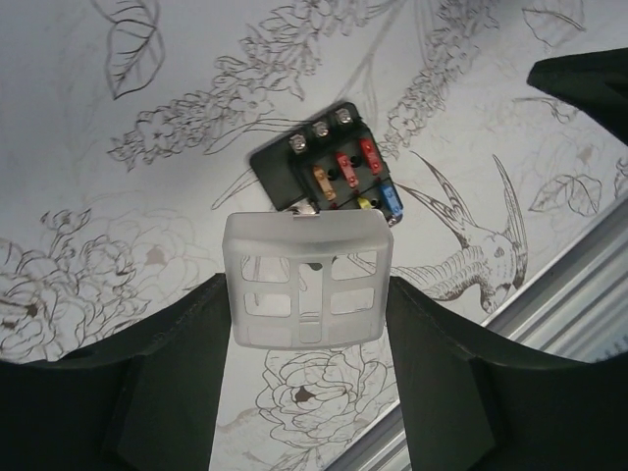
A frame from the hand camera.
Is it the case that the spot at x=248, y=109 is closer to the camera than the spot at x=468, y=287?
yes
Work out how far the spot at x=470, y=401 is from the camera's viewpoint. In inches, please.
approx. 2.7in
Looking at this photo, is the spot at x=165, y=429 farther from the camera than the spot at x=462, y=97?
no
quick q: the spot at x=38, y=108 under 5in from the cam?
no
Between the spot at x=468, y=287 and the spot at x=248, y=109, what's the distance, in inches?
approx. 8.2in
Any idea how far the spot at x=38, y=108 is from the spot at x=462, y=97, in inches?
approx. 9.4in
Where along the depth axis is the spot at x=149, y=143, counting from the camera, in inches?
approx. 8.2in
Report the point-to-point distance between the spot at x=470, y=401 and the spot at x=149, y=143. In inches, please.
approx. 7.9in
